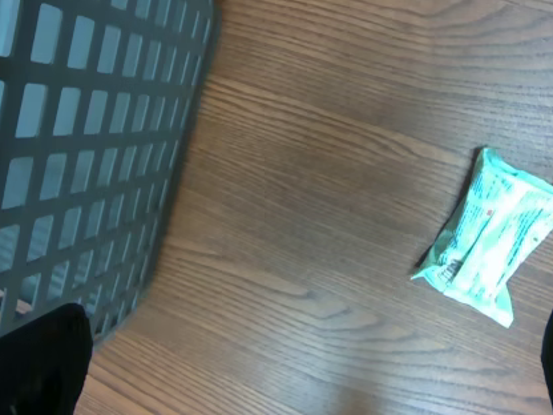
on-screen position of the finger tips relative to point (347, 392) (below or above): above
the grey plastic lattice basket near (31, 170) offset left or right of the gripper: left: 13.8 centimeters
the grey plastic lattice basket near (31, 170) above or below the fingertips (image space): above
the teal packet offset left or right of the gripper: right: 15.7 centimeters
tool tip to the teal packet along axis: 22.3 centimeters
